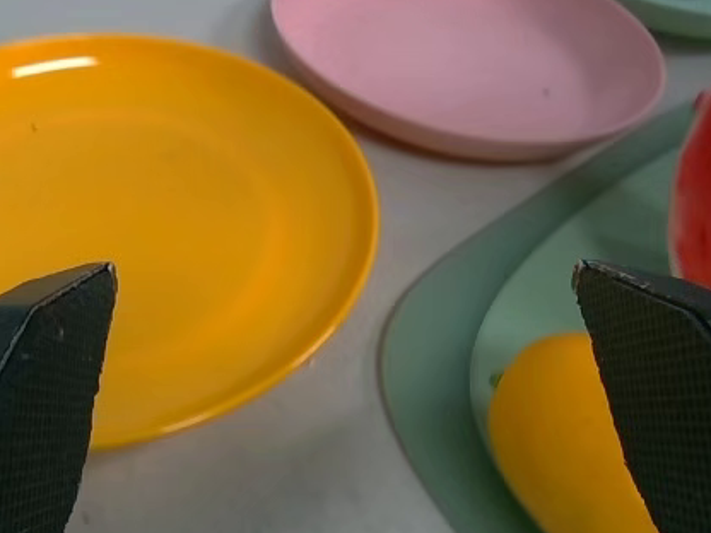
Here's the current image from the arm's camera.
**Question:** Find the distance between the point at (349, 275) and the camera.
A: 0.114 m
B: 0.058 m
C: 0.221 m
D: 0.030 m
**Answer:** C

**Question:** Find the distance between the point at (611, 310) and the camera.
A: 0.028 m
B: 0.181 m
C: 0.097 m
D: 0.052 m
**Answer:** C

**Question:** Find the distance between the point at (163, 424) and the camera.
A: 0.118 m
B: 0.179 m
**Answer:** B

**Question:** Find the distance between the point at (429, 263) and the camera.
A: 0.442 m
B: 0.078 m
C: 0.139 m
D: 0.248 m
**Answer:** D

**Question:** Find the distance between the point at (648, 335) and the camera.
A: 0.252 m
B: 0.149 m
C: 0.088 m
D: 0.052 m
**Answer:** C

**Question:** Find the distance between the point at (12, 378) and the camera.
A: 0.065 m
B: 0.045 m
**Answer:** A

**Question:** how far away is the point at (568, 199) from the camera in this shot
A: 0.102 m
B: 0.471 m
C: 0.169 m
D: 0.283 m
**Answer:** D

